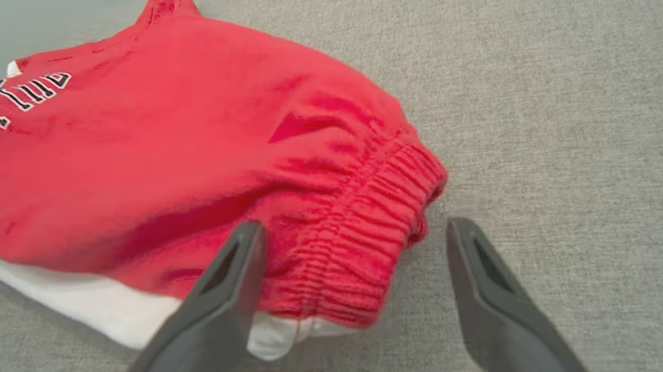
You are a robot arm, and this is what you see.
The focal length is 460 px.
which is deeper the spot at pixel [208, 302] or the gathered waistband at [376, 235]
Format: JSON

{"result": "gathered waistband at [376, 235]"}

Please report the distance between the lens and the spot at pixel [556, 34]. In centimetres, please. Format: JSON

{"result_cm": 21.4}

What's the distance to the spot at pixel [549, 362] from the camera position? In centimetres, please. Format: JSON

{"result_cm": 6.9}

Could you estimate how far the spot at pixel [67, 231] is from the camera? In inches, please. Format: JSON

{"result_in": 6.2}

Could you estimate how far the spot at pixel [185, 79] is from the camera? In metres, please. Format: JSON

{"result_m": 0.224}

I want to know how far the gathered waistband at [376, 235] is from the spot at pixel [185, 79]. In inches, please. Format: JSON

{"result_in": 5.7}

